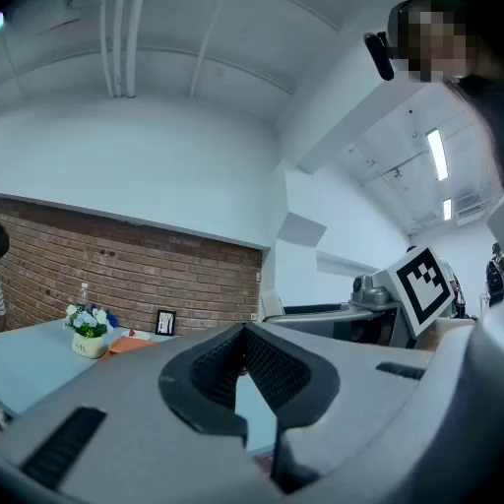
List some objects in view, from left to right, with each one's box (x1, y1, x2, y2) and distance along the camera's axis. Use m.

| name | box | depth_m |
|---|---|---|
| orange tray | [99, 336, 156, 360] | 0.404 |
| black picture frame | [156, 310, 176, 337] | 0.794 |

